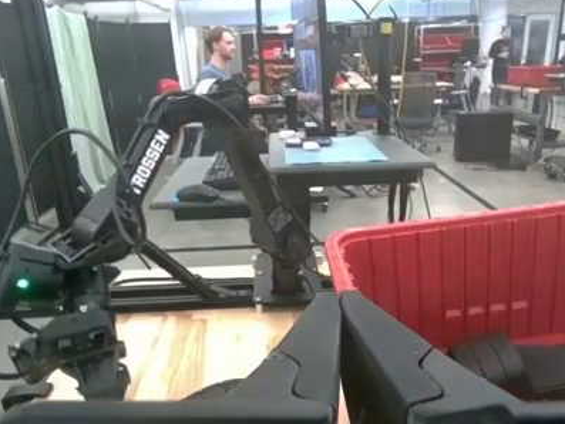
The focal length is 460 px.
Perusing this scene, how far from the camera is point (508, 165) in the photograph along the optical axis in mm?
4472

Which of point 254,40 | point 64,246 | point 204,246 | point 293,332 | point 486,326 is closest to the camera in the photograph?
point 293,332

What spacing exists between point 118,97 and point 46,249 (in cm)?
490.5

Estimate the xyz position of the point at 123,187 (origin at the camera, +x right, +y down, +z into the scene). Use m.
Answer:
(-0.199, -0.031, 0.587)

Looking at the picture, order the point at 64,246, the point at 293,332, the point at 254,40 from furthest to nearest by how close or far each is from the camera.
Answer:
the point at 254,40 → the point at 64,246 → the point at 293,332

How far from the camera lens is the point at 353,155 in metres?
1.297

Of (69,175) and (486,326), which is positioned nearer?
(486,326)

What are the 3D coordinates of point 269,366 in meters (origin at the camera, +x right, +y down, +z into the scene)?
(-0.002, 0.023, 0.068)

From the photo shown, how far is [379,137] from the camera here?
1.626 metres

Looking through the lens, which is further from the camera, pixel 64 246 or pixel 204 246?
pixel 204 246

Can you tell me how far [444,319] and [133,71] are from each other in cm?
502.0

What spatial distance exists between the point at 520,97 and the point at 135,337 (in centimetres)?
511.1

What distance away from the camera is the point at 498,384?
530mm

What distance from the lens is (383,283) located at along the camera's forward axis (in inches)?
24.47

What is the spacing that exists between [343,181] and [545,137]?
4410 mm

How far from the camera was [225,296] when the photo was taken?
833 mm

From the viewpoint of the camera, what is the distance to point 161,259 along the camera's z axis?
0.811 meters

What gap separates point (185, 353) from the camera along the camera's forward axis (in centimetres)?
71.4

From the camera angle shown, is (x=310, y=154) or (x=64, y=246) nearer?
(x=64, y=246)

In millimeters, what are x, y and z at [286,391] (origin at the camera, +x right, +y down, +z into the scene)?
(1, 23, 60)

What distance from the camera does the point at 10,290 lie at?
0.522m

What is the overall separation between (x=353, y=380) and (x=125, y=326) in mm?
784

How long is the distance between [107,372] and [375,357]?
1.619ft
